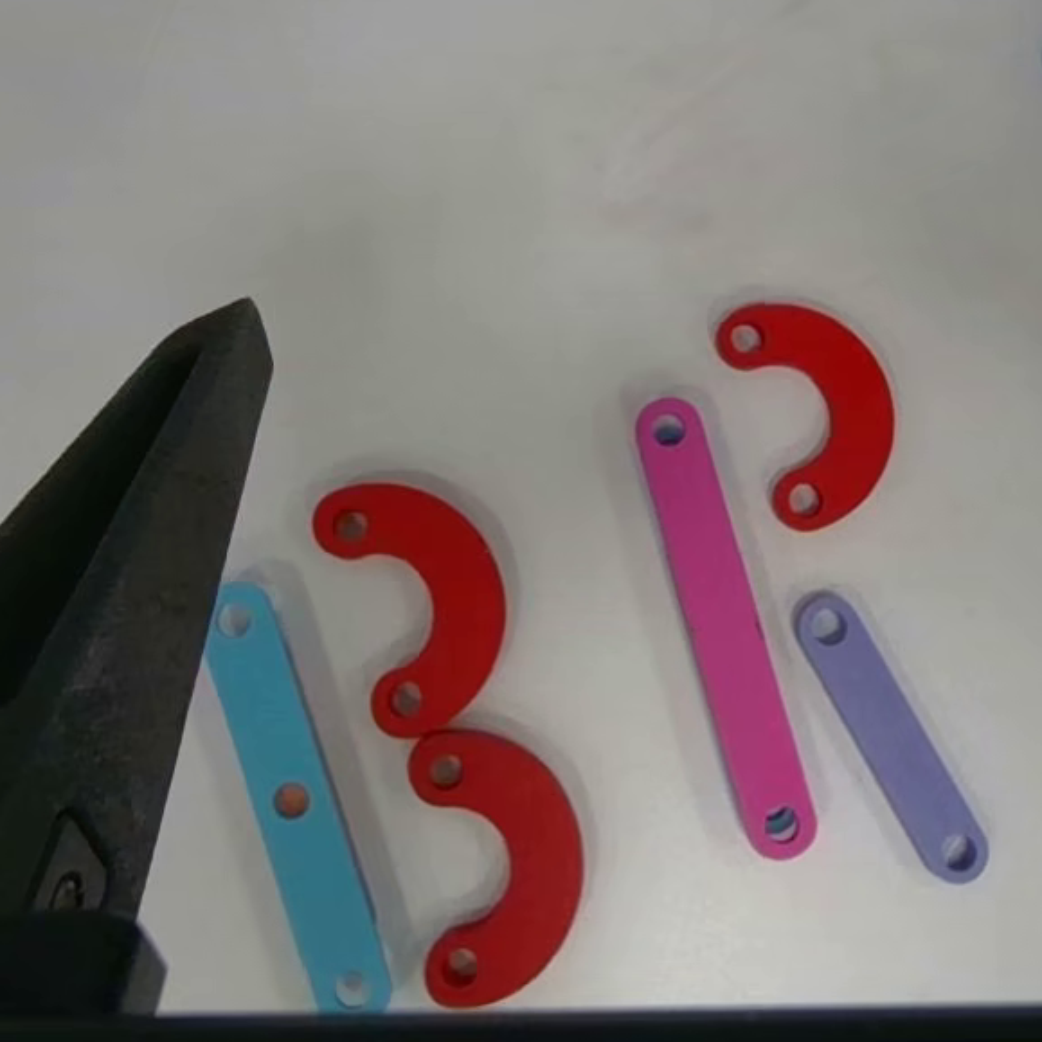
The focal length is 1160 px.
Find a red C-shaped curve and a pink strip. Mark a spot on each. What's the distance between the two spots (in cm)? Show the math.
Red C-shaped curve: at (398, 522), depth ≈ 32.7 cm
Pink strip: at (670, 427), depth ≈ 34.1 cm
Offset across the image ≈ 8.1 cm
Depth offset = 34.1 − 32.7 = 1.4 cm
Straight-line distance = √(offset across the image² + depth offset²) = √(8.1² + 1.4²) = 8.2 cm
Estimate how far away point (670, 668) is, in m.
0.331
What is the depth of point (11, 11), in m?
0.357
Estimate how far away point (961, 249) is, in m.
0.361
